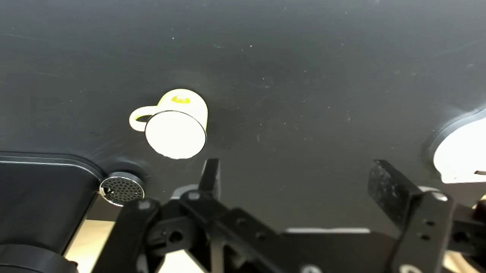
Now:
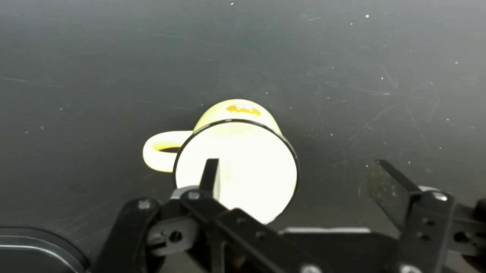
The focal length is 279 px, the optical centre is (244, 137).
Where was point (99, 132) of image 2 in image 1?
[104, 104]
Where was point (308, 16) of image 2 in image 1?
[217, 45]
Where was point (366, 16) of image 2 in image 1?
[250, 46]
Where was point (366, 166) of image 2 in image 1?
[260, 125]
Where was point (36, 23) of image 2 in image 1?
[62, 45]
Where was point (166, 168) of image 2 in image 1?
[141, 129]
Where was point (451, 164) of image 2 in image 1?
[309, 125]
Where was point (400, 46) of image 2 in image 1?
[272, 62]
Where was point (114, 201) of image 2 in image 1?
[116, 141]
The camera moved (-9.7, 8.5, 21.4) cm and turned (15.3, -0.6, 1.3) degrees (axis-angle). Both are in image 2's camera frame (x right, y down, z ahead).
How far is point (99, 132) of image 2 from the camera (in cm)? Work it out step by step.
In image 1: (104, 104)
Lens distortion: small
With the camera's turn undone = (104, 104) rotated by (-15.3, 0.6, -1.3) degrees = (107, 182)
Parallax in y = 182 - 132 = 50 px
Pixels from centre = 182 - 137 = 45 px
Depth = (focal length * move down - pixels from centre * move ahead) / parallax = (279 * 8.5 - 45 * 21.4) / 50 = (2371.5 - 963) / 50 = 1408.5 / 50 = 28.2 cm
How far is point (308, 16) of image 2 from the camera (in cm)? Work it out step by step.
In image 1: (217, 45)
Lens distortion: small
With the camera's turn undone = (217, 45) rotated by (-15.3, 0.6, -1.3) degrees = (220, 123)
Parallax in y = 123 - 16 = 107 px
Pixels from centre = 123 - 137 = -14 px
Depth = (focal length * move down - pixels from centre * move ahead) / parallax = (279 * 8.5 - (-14) * 21.4) / 107 = (2371.5 - (-299.6)) / 107 = 2671.1 / 107 = 25.0 cm
